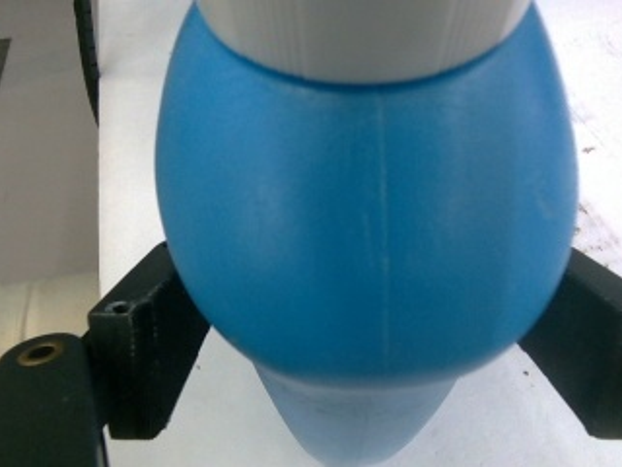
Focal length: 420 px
Point (x=191, y=248) and point (x=105, y=378): distance?
[A] 3.0 cm [B] 1.7 cm
A
how far apart point (x=498, y=271) and point (x=86, y=162)
[A] 16.8 cm [B] 63.1 cm [C] 122.3 cm [D] 32.6 cm
C
Calculate the distance from point (x=74, y=127) to point (x=98, y=57).
[A] 175.0 cm [B] 307.9 cm [C] 99.4 cm
C
From the camera, how far is point (x=98, y=57)?
[A] 31.8 cm [B] 3.4 cm [C] 7.2 cm [D] 15.1 cm
A
Depth of point (x=191, y=248) from the viewer?
[A] 4.2 cm [B] 6.0 cm
B
